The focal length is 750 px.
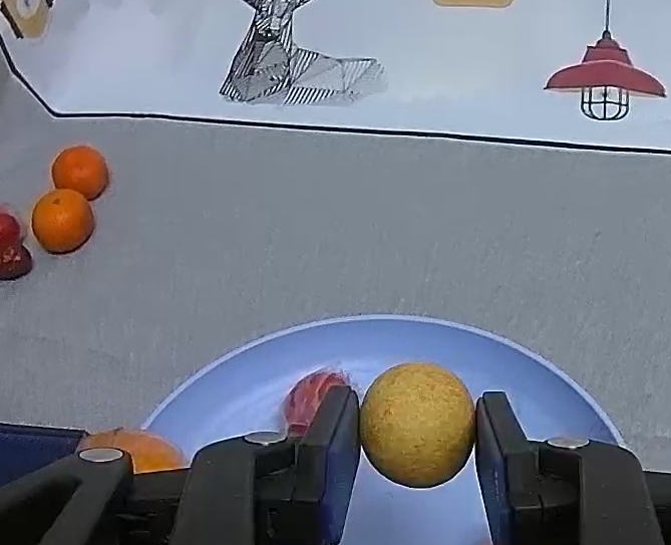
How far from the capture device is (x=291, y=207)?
17.01 inches

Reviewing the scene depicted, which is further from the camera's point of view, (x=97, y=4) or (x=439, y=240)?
(x=97, y=4)

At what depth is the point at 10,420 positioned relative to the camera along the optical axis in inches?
13.27

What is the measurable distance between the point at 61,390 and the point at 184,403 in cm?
8.3

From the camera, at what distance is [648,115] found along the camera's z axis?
44.6 cm

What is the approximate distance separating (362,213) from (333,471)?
317 millimetres

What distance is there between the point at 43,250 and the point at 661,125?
1.288ft

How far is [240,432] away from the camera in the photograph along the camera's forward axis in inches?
12.22

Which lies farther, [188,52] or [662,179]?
[188,52]

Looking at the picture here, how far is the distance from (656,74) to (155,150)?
34.3cm

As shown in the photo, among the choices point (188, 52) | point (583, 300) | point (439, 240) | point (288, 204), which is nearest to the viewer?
point (583, 300)

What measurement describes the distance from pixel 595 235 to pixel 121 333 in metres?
0.251

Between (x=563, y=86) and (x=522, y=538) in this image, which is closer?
(x=522, y=538)

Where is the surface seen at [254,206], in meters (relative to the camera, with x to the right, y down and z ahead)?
(-0.048, -0.038, 0.436)

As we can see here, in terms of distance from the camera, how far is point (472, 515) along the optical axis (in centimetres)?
27.0

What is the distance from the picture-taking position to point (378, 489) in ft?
0.936

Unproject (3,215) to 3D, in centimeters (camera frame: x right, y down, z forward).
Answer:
(-20.2, -3.2, 42.4)

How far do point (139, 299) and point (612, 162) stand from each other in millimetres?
282

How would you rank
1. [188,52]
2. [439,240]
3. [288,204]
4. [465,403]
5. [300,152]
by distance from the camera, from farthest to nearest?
[188,52] → [300,152] → [288,204] → [439,240] → [465,403]

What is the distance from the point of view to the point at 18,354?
1.210 feet

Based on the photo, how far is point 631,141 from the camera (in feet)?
1.427

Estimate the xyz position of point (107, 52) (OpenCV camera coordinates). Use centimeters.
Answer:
(-19.3, -17.9, 58.7)

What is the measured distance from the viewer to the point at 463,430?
129 millimetres
